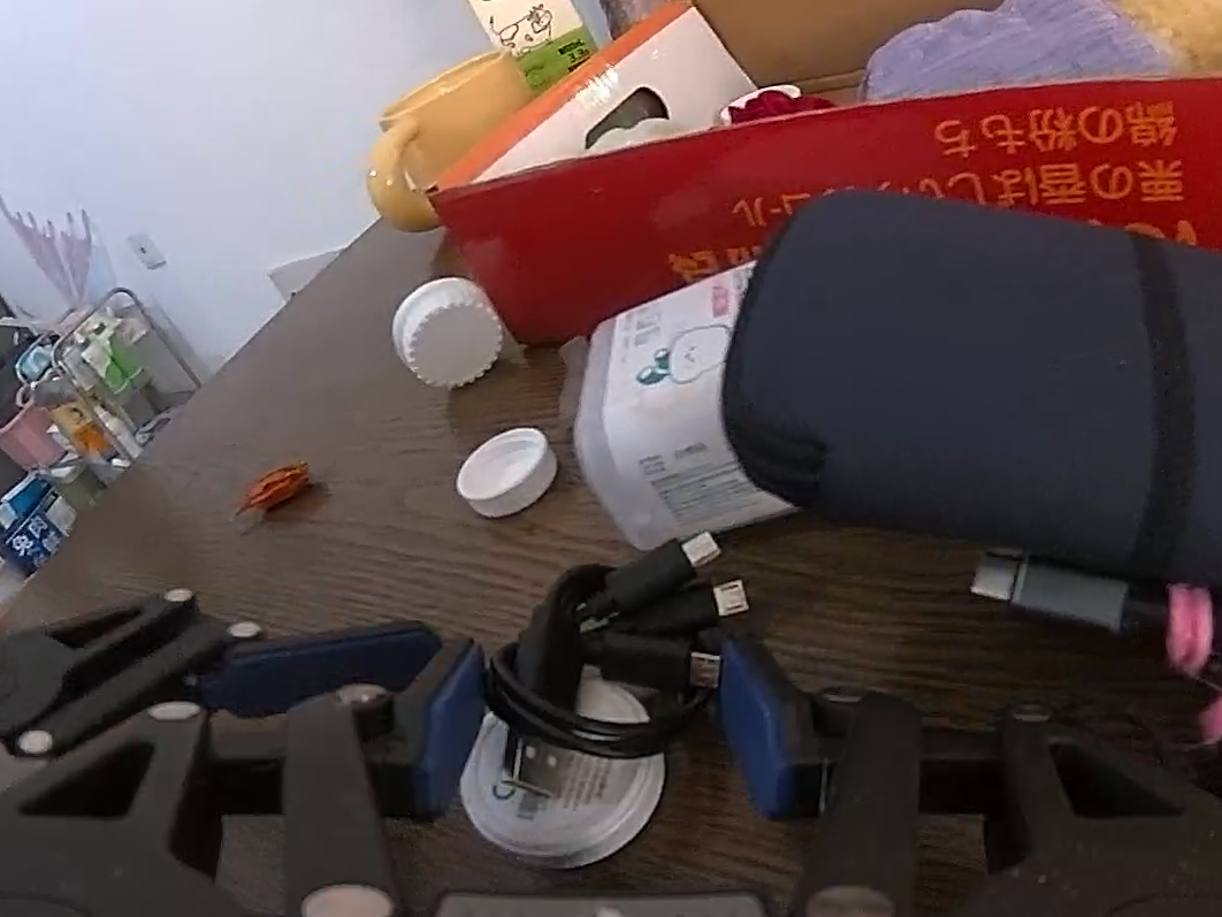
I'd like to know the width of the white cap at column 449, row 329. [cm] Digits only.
3.9
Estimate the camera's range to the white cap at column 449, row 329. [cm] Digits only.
30.9
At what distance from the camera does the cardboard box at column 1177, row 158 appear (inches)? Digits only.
6.0
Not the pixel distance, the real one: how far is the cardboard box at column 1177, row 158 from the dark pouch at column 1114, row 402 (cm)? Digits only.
9.2
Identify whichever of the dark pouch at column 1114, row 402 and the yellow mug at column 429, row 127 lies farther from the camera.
yellow mug
